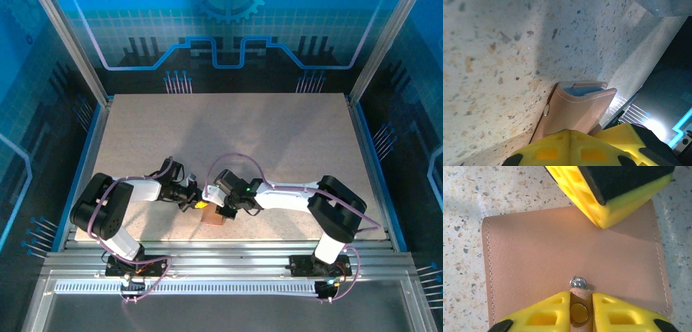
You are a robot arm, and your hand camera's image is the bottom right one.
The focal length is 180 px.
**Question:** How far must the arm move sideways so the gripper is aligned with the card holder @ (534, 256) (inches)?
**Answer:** Left: 1.1 inches.

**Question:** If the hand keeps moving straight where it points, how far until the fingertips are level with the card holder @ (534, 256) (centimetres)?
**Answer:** 1.6 centimetres.

